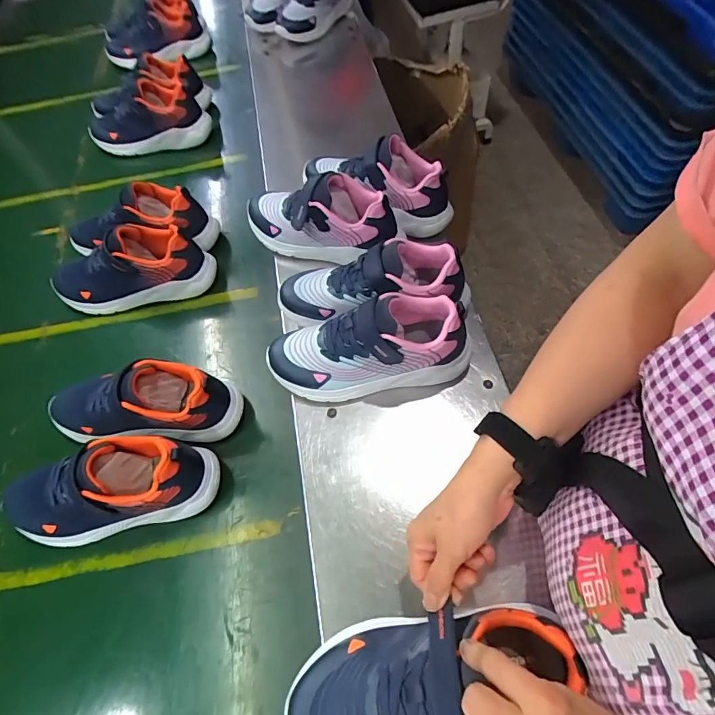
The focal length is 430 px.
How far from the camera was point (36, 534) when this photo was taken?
1.625 ft

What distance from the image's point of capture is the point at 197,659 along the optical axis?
452mm

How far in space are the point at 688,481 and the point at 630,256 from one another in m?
0.183

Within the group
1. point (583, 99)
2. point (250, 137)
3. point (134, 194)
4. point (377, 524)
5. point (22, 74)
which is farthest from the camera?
point (583, 99)

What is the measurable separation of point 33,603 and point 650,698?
1.933 feet

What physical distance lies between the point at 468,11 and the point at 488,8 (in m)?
0.066

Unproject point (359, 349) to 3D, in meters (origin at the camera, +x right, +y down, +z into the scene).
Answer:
(0.003, -0.010, 0.487)

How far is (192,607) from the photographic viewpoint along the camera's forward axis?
1.567 feet

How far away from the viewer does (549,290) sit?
145.8 centimetres

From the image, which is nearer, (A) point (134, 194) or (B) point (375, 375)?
(B) point (375, 375)

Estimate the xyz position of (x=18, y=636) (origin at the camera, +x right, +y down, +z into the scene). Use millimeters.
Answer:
(-371, 305, 470)

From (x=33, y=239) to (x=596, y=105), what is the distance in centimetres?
175.1

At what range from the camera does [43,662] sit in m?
0.461

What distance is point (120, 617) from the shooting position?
48.0 cm

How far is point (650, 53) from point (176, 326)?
62.04 inches

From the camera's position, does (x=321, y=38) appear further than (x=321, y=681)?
Yes

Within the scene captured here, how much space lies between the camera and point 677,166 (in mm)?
1217

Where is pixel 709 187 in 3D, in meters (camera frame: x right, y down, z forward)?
(0.200, -0.096, 0.245)

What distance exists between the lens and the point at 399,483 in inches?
19.48

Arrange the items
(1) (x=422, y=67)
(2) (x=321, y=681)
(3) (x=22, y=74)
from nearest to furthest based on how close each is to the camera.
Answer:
(2) (x=321, y=681) < (3) (x=22, y=74) < (1) (x=422, y=67)

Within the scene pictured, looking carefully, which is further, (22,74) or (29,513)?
(22,74)

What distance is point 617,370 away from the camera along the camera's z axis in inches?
13.04

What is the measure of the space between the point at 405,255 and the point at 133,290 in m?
0.409
